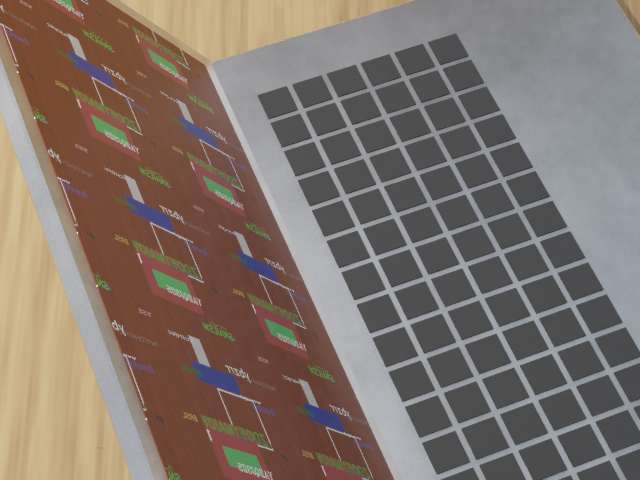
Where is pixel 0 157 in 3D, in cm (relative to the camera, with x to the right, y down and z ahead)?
(-16.2, -4.2, 77.8)

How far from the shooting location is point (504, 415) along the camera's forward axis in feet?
2.250

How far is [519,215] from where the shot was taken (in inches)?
29.32

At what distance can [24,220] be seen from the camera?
2.486 ft

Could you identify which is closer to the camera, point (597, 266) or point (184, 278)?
point (184, 278)

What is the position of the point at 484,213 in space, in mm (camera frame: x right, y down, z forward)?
(80, -13, 744)

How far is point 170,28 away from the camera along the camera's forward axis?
82.4cm

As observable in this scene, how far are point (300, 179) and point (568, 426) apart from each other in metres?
0.180

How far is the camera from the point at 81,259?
54.0cm

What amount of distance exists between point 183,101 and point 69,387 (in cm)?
14.4

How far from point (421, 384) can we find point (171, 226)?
0.146 m

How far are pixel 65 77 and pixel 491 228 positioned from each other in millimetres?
227

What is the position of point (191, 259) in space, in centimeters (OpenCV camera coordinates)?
(-5.2, 0.8, 62.0)

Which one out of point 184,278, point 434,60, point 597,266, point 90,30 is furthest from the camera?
point 434,60

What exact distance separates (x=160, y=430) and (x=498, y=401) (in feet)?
0.728

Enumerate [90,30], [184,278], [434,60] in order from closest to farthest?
[184,278], [90,30], [434,60]

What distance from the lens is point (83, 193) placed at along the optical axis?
0.572 meters

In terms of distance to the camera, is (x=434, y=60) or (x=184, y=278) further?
(x=434, y=60)

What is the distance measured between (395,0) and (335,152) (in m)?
0.117

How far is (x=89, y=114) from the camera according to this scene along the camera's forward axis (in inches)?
24.48

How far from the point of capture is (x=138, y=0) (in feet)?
2.740

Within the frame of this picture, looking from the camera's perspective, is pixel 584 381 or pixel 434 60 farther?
pixel 434 60

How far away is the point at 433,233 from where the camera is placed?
738 millimetres
